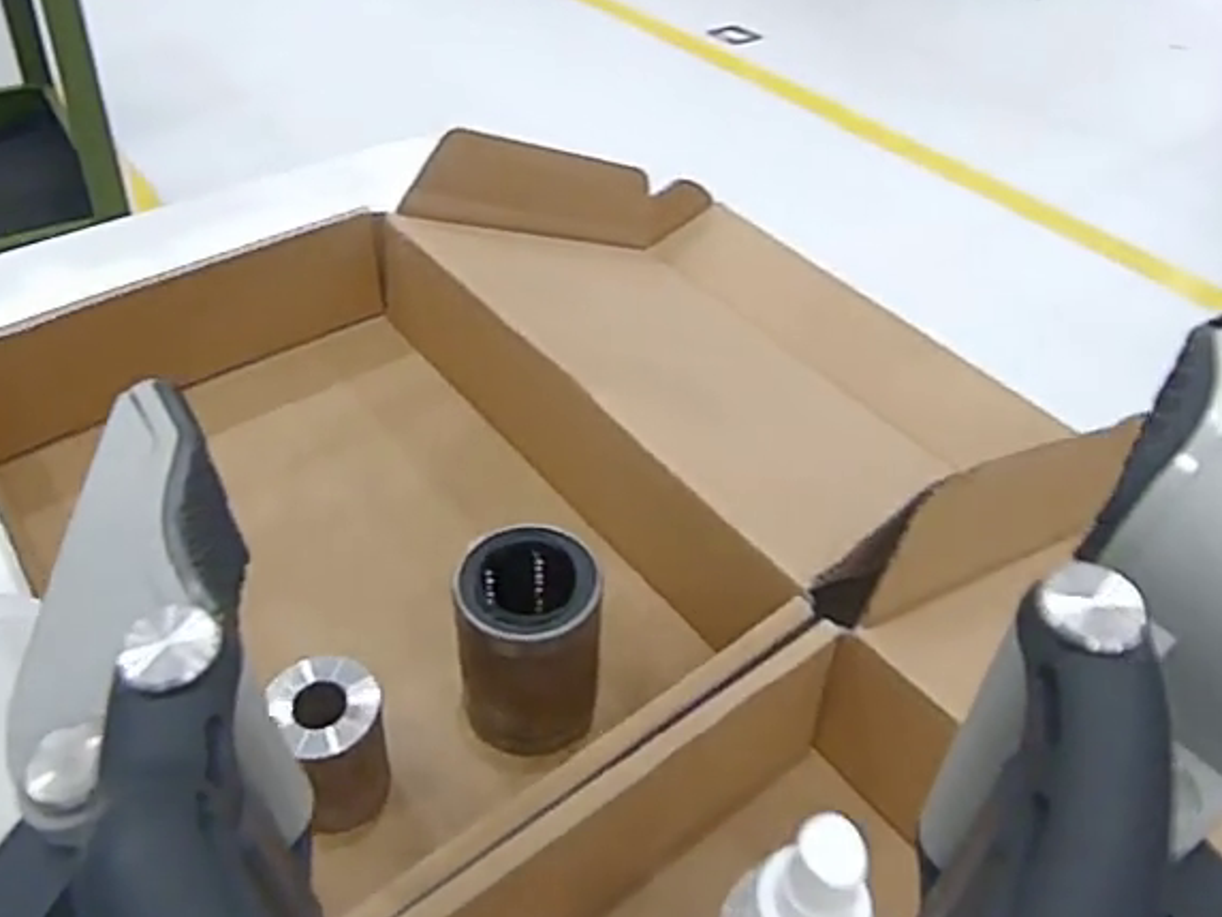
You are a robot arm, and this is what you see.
> Seen from the camera, which direction should I sweep my arm to get from the dark cylinder at (528, 635) over to the white bottle at (791, 909): right or left?
right
> Is `depth(the dark cylinder at (528, 635)) - depth(the white bottle at (791, 909))` positive or negative?
positive
